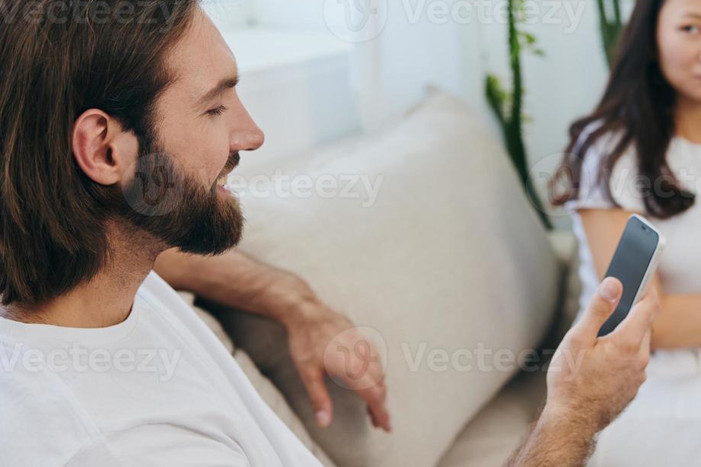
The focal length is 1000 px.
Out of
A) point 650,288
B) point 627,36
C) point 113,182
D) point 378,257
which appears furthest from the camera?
point 627,36

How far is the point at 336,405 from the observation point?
1257 millimetres

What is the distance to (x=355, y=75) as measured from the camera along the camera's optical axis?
1.96m

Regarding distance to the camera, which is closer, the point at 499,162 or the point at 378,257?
the point at 378,257

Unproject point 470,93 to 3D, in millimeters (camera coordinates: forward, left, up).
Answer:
(2248, -274, 320)

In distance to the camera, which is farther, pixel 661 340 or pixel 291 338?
pixel 661 340

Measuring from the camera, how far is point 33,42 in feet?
2.65

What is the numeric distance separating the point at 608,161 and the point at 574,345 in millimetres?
637

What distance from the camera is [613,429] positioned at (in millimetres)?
1490

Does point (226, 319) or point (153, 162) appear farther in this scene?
point (226, 319)

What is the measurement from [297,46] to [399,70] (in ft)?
0.73

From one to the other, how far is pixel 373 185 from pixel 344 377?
38 centimetres

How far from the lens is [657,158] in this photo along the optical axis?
1582 mm

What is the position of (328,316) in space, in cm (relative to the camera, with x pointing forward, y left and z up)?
(123, 3, -10)

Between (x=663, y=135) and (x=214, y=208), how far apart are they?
0.97 metres

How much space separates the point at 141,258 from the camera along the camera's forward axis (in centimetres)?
89

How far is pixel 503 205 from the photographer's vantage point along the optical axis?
173cm

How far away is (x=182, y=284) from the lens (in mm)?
1193

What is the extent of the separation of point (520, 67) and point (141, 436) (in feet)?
5.36

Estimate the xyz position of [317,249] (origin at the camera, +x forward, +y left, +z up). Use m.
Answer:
(1.32, 0.04, -0.02)

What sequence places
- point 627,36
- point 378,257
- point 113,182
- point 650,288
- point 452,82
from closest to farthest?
point 113,182 < point 650,288 < point 378,257 < point 627,36 < point 452,82

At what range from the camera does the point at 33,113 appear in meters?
0.81

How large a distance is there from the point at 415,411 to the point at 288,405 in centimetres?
18
